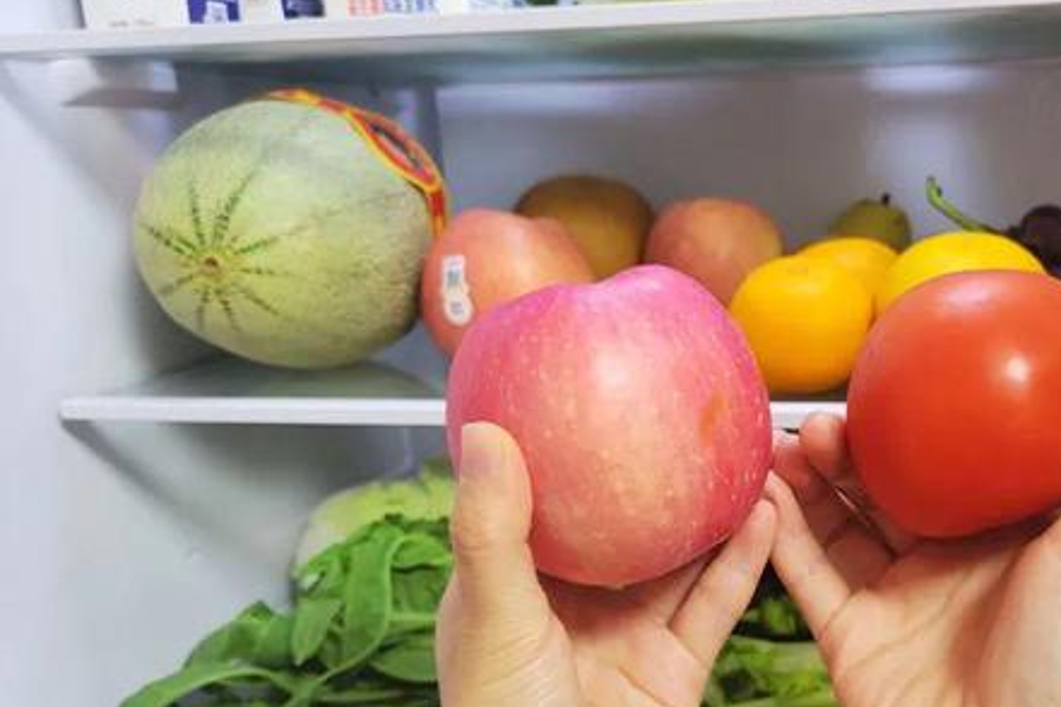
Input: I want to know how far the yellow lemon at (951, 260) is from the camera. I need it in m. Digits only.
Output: 0.751
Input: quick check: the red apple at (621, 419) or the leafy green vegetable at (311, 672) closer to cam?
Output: red apple
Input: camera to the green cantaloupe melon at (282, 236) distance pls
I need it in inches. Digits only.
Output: 30.5
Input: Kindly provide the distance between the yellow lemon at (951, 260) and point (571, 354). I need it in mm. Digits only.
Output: 235
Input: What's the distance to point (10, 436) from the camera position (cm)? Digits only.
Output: 76.9
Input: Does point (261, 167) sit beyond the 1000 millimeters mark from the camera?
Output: No.
